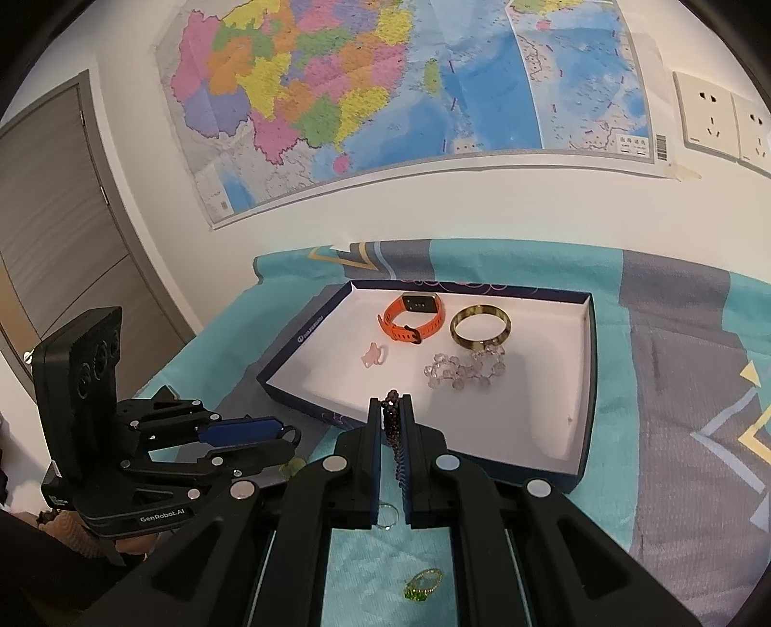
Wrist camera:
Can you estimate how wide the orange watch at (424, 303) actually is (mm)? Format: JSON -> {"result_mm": 69}
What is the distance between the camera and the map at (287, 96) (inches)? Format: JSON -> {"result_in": 12.9}
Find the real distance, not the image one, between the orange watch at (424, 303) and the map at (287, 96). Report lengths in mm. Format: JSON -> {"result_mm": 384}
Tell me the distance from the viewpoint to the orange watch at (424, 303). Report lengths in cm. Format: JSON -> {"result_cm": 32.7}
